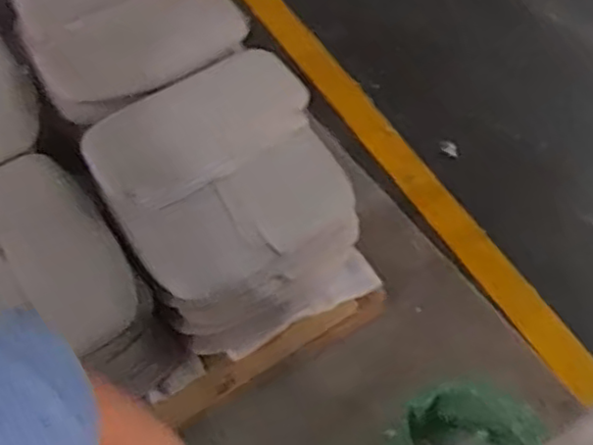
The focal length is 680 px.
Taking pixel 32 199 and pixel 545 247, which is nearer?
pixel 32 199

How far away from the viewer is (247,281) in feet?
4.195

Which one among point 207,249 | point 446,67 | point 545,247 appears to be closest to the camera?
point 207,249

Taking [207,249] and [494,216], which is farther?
[494,216]

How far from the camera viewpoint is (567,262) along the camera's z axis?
1.967 m

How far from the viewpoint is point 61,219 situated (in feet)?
4.275

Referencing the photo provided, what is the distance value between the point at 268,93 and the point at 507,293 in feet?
2.983

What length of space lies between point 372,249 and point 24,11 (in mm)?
1047

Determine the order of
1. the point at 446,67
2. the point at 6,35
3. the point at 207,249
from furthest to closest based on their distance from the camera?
the point at 446,67 → the point at 6,35 → the point at 207,249

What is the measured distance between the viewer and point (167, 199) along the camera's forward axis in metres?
1.336

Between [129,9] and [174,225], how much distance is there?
517 millimetres

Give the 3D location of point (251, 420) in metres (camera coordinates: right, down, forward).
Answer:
(-0.106, 0.466, 1.596)

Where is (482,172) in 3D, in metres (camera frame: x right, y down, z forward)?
(0.569, -0.154, 2.072)

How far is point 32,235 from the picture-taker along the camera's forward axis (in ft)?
4.235

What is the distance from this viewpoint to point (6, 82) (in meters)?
1.400

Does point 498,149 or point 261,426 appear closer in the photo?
point 261,426

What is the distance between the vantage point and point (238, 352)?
4.794 feet

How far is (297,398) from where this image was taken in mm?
1601

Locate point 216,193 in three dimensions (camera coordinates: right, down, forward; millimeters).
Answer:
(-158, -57, 1339)

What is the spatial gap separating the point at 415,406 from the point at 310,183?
0.567 m

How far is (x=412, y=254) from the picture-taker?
6.191 feet

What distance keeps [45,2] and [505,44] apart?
1.516 meters

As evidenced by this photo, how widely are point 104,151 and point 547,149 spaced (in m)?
1.292
